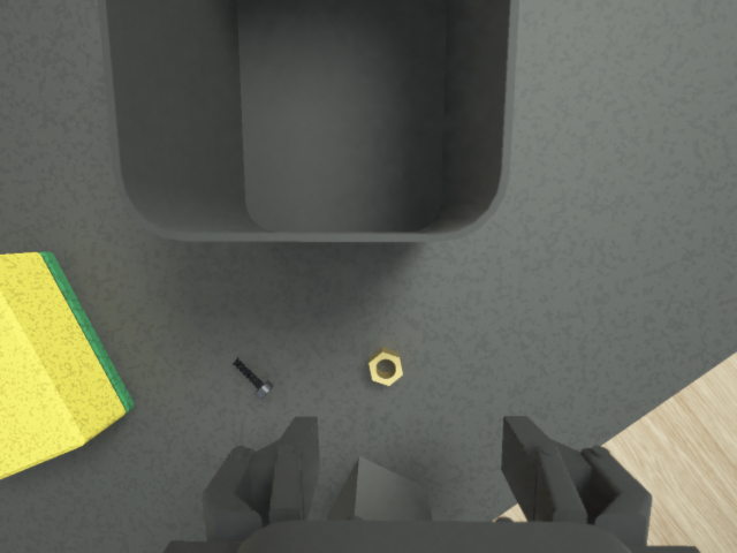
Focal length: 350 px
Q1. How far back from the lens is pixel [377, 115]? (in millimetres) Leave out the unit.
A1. 167

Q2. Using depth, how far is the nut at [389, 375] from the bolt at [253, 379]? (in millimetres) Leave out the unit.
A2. 72

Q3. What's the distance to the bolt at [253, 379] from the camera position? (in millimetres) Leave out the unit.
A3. 184

